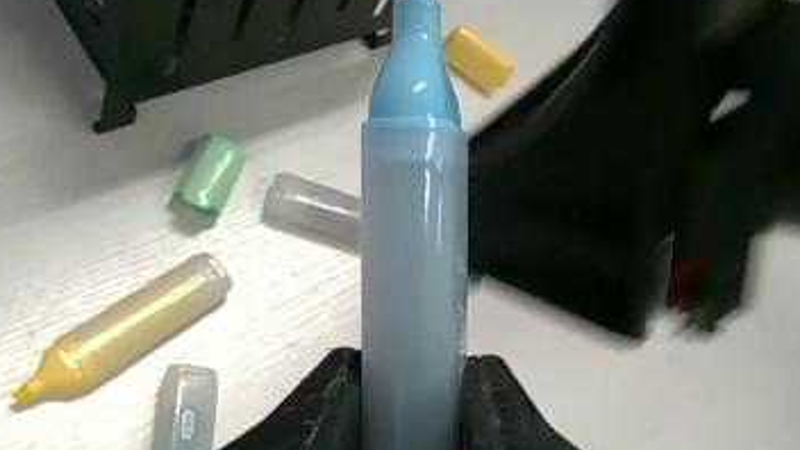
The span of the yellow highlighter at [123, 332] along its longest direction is 0.10 m.
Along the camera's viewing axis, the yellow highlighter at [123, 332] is 0.37 m out.
